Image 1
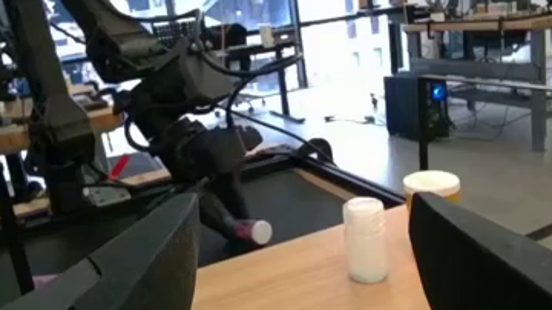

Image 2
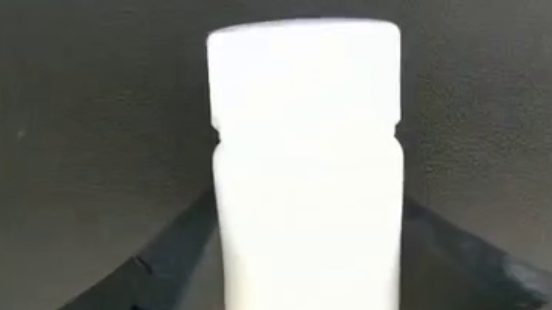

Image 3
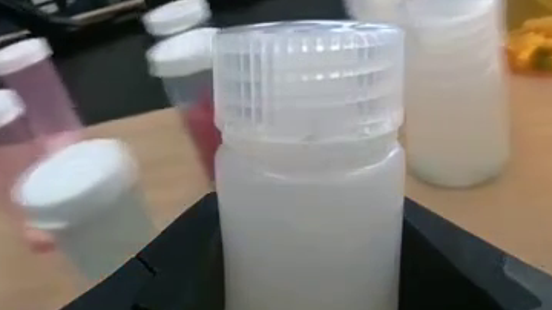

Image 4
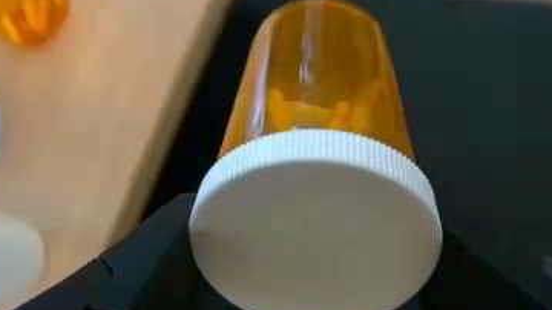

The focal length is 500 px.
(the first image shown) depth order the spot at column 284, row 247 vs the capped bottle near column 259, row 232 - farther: capped bottle near column 259, row 232
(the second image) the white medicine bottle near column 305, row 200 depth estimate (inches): 3.2
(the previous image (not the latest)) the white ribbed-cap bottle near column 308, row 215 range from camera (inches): 3.3
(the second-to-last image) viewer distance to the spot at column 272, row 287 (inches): 3.5
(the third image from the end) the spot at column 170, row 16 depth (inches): 4.1
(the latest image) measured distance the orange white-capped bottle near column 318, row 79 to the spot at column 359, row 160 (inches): 1.1
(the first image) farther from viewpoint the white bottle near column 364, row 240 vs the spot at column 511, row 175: spot at column 511, row 175
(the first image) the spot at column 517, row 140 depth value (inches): 122.6
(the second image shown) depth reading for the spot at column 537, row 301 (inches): 2.5
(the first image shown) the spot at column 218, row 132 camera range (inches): 22.5
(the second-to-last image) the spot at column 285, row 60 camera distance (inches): 3.0
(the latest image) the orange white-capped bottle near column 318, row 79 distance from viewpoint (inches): 3.9
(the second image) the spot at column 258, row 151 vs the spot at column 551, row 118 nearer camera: spot at column 258, row 151
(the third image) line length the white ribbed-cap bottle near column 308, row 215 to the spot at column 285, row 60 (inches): 1.0
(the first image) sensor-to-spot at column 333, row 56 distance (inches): 150.1
